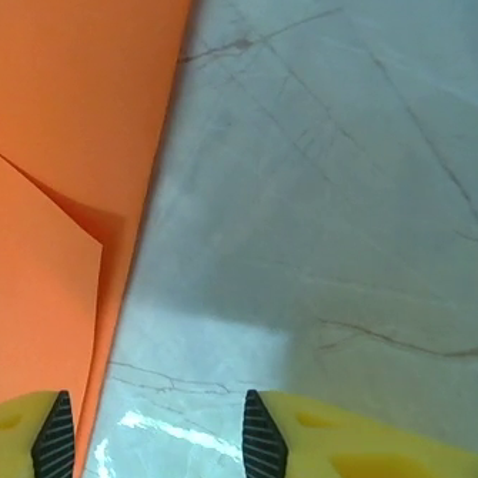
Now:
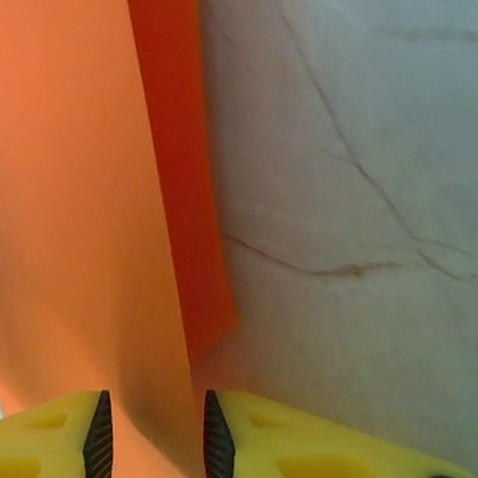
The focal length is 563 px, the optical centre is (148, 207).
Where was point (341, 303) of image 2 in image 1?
out of view
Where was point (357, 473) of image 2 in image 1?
on the gripper
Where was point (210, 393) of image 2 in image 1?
on the gripper
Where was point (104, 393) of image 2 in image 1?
on the gripper
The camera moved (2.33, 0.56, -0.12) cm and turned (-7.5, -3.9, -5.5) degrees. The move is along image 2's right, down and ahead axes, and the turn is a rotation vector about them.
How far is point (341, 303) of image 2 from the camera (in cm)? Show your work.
Same point in image 1: out of view, so can't triangulate
Depth by eye ≈ 7.8 cm
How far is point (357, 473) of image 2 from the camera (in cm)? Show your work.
Same point in image 1: it moves with the camera, so can't triangulate
Depth by eye ≈ 6.6 cm
